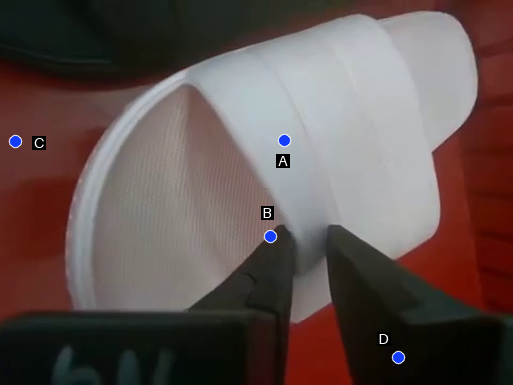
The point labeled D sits 0.06 metres from the camera.
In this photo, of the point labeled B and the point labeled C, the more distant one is the point labeled C.
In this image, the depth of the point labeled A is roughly 0.11 metres.
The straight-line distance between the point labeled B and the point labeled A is 0.03 metres.
